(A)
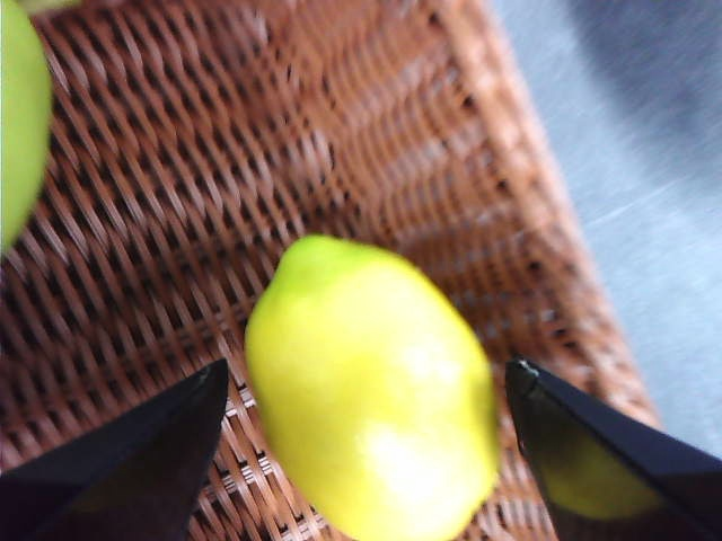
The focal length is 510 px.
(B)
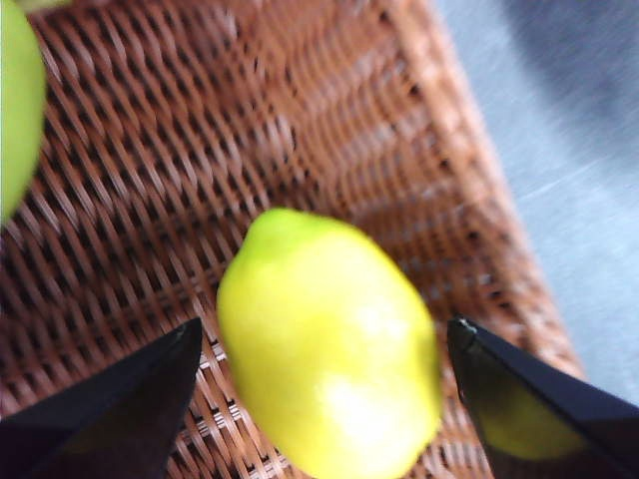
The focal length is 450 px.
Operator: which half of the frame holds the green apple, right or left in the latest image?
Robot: Left.
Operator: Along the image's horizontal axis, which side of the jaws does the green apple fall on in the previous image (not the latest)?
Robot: Left.
